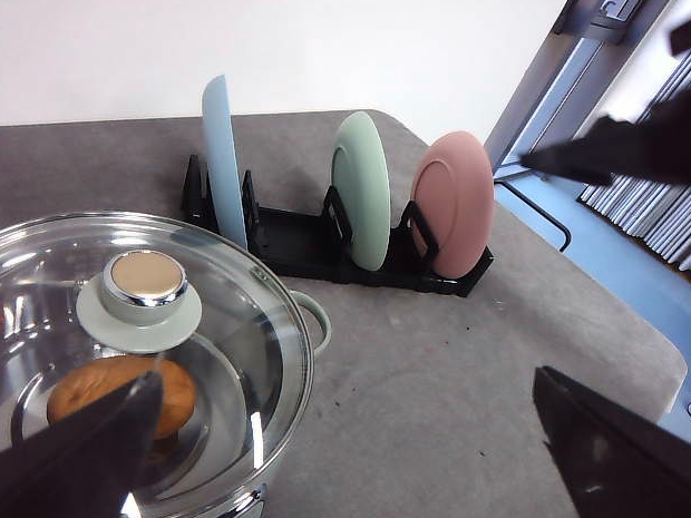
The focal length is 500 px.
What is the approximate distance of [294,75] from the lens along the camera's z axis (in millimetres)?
958

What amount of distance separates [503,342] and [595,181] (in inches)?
14.23

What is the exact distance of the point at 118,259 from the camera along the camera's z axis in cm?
30.4

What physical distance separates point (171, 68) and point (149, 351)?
609mm

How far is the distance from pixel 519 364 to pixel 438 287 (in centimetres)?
14.8

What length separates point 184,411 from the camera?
0.359m

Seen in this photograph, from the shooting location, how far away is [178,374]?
0.366 m

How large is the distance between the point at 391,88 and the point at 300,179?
493mm

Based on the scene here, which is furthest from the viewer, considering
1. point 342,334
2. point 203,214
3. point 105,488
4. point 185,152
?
point 185,152

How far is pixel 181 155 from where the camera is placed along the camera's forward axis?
75.4 centimetres

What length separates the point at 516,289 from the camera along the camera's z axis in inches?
31.84

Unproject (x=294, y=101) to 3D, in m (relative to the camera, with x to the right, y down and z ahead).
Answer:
(-0.100, -0.311, 1.006)

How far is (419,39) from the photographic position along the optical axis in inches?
44.90

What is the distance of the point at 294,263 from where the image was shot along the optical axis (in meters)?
0.629

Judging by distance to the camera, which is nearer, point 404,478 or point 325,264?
point 404,478

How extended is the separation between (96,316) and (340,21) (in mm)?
817

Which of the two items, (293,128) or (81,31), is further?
(293,128)

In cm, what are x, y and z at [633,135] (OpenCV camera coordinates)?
(19.9, -8.6, 34.8)

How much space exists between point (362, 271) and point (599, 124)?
354 millimetres

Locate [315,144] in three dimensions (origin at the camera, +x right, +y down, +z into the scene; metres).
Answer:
(-0.055, -0.213, 0.942)

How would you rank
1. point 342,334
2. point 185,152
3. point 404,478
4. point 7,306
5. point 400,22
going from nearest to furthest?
point 7,306
point 404,478
point 342,334
point 185,152
point 400,22

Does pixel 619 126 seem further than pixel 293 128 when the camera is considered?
No

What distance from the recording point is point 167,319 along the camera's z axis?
304 millimetres
